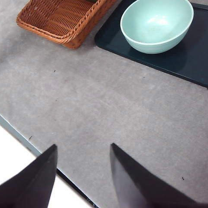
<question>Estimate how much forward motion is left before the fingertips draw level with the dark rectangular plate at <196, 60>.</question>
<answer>About 24.1 cm along the axis.</answer>
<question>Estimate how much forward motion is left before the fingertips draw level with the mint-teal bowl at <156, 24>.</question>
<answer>About 31.9 cm along the axis.</answer>
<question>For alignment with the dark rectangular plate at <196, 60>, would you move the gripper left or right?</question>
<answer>Pretty sure it's right.</answer>
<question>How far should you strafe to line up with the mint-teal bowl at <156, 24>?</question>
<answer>I'd say 14.7 cm right.</answer>
